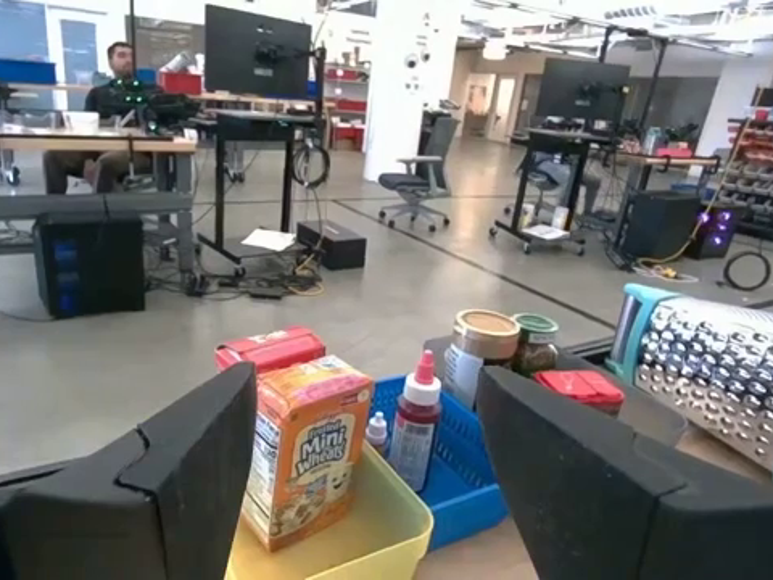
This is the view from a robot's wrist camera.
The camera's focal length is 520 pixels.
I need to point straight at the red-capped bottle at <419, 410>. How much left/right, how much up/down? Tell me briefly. Move 64 millimeters right and 164 millimeters down.
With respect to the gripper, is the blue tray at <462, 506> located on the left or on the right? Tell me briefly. Right, that's it.
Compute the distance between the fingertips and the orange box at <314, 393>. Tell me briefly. The fingertips are 222 millimeters from the orange box at <314, 393>.
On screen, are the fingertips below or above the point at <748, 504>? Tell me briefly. In the shot, the fingertips are above the point at <748, 504>.
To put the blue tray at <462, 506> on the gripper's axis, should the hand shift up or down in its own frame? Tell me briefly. You'd move down.
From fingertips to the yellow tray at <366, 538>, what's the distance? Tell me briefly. Looks like 307 millimeters.
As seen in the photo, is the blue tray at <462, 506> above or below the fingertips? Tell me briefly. In the photo, the blue tray at <462, 506> is below the fingertips.
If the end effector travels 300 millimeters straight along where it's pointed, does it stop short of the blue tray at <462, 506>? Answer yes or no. no
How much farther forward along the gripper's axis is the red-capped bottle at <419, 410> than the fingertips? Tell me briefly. 249 millimeters in the pointing direction.
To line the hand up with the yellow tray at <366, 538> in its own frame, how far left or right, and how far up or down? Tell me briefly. Move the gripper 21 millimeters right and 237 millimeters down.
